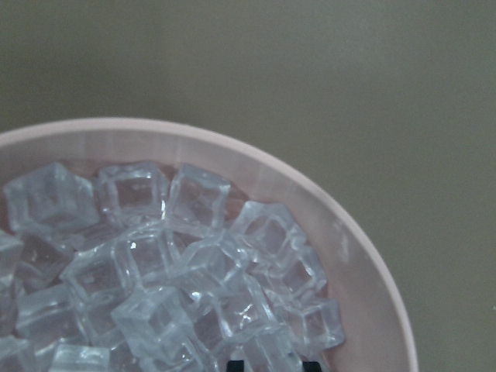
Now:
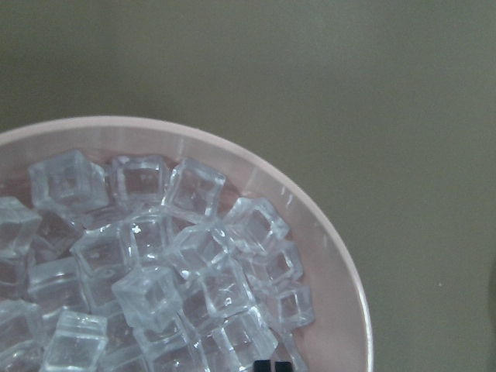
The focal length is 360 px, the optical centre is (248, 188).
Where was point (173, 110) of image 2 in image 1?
[205, 115]
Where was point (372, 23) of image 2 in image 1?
[419, 25]
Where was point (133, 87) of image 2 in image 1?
[165, 90]
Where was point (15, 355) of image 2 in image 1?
out of view
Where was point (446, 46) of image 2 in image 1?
out of view
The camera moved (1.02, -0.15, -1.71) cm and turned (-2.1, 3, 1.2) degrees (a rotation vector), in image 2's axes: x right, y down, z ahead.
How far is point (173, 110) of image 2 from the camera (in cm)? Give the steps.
Same point in image 1: (205, 115)
Lens distortion: small
Corrected for the turn = (205, 115) rotated by (2.1, -3, -1.2) degrees = (184, 102)
Disparity in x = 184 − 173 = 11 px
Pixels from centre = 184 − 248 = -64 px
Depth = (focal length × move right − pixels from centre × move ahead) ÷ disparity = (360 × 1.02 − (-64) × (-1.71)) ÷ 11 = (367.2 − 109.44) ÷ 11 = 257.76 ÷ 11 = 23.4 cm
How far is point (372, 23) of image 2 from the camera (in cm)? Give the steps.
Same point in image 1: (419, 25)
Lens distortion: small
Corrected for the turn = (419, 25) rotated by (2.1, -3, -1.2) degrees = (396, 9)
Disparity in x = 396 − 372 = 24 px
Pixels from centre = 396 − 248 = 148 px
Depth = (focal length × move right − pixels from centre × move ahead) ÷ disparity = (360 × 1.02 − 148 × (-1.71)) ÷ 24 = (367.2 − (-253.08)) ÷ 24 = 620.28 ÷ 24 = 25.8 cm
